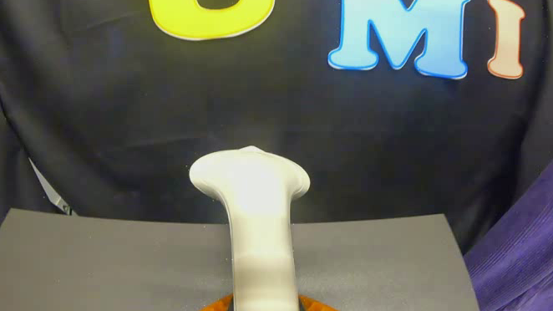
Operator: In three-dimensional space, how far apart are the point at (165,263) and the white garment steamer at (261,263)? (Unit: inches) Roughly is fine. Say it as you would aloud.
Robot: five inches
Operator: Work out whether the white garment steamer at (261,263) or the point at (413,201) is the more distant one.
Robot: the point at (413,201)
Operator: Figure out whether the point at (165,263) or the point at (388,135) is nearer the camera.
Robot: the point at (165,263)
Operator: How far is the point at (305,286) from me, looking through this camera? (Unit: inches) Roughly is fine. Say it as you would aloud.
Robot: eight inches
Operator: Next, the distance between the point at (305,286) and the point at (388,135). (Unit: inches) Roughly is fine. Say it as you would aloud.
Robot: twenty-four inches
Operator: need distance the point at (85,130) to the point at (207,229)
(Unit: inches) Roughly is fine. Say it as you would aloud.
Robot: twenty-two inches
